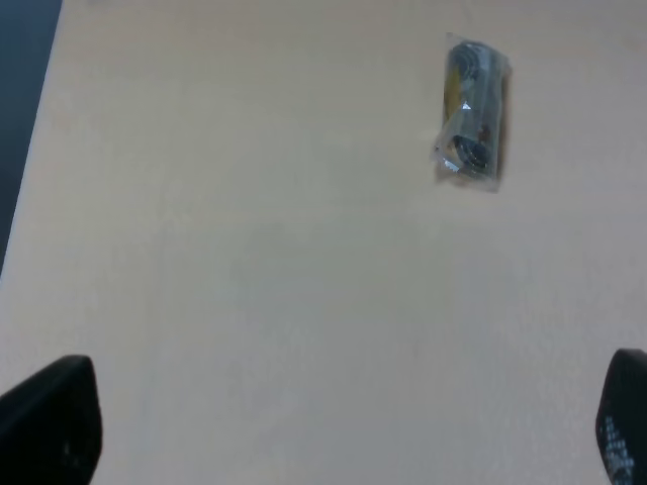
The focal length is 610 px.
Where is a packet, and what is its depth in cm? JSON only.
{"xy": [472, 113], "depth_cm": 42.4}
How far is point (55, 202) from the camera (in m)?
0.429
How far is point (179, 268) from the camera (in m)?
0.407
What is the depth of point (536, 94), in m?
0.474
